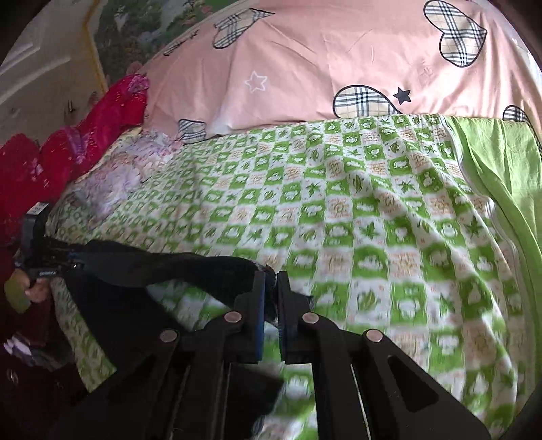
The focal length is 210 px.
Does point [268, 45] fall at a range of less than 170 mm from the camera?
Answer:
no
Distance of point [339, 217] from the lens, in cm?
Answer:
27.2
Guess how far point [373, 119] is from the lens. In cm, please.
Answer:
37.2
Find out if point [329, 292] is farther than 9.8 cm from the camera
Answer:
yes
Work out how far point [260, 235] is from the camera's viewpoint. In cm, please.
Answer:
30.2
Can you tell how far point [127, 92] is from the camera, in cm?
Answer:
54.9
